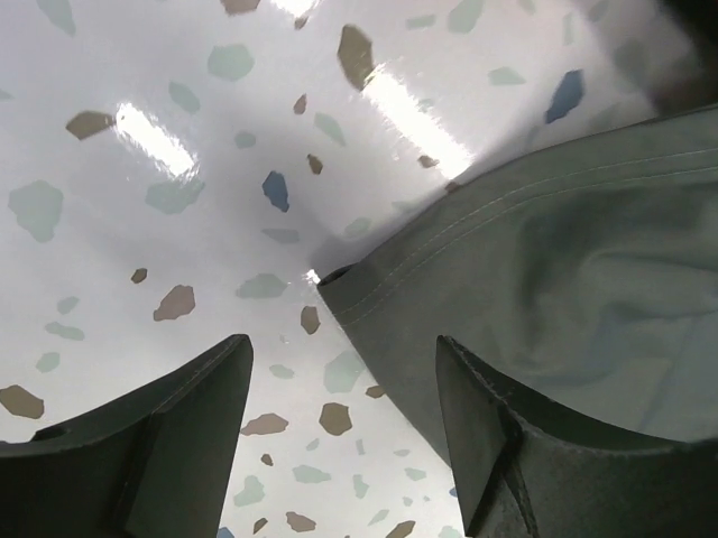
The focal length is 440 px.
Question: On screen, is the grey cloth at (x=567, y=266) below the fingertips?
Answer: no

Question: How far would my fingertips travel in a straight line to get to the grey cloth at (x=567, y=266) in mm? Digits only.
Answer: 110

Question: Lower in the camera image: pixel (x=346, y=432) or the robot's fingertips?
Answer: pixel (x=346, y=432)

